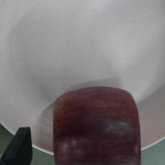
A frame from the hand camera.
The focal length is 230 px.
Query: hand lined up w/ the plate at x=93, y=35 to within 5 cm? Reply YES or NO.
Result: NO
Query: What's the fingertip-to-target distance if the target is the apple at x=96, y=140?
Result: 0.9 cm
Query: In the approach direction, what's the distance between the fingertips and the plate at x=93, y=35?
Result: 5.0 cm
